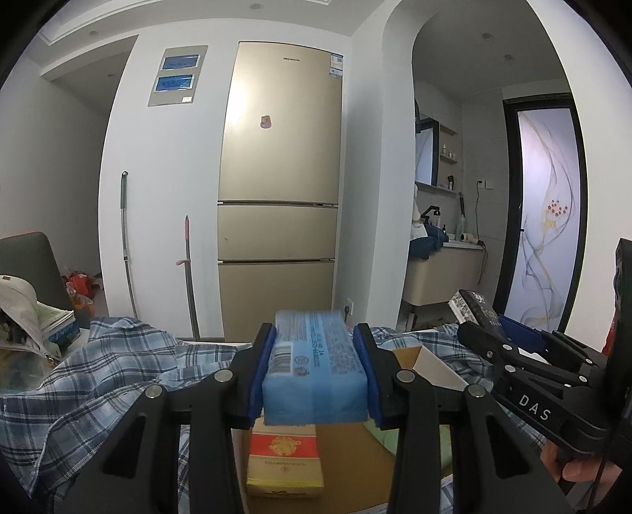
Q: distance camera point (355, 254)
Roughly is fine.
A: Its depth is about 148 centimeters.
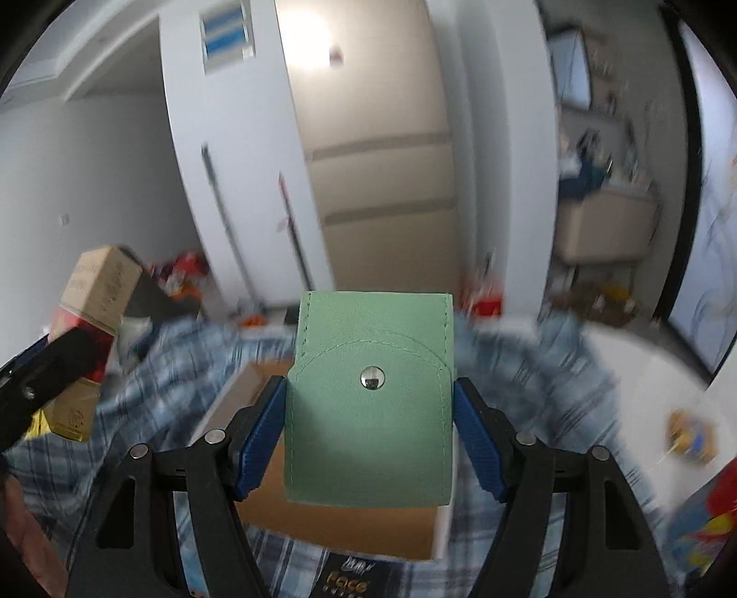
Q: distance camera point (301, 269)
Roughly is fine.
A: Its depth is about 135 centimeters.
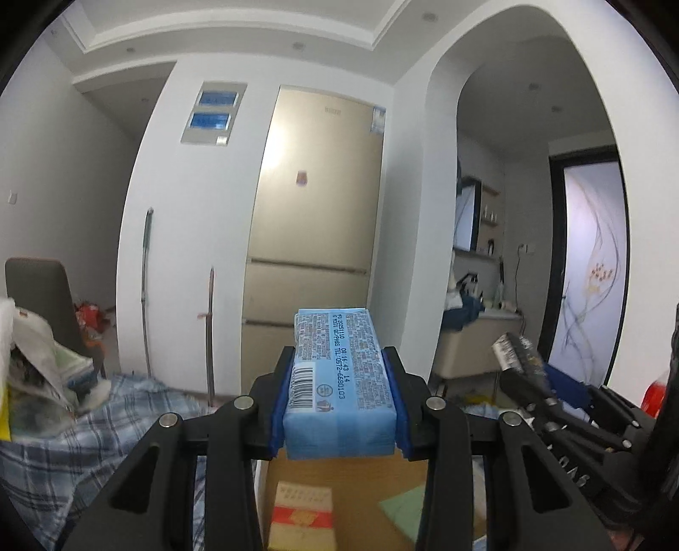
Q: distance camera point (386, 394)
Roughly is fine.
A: Its depth is about 9 centimeters.
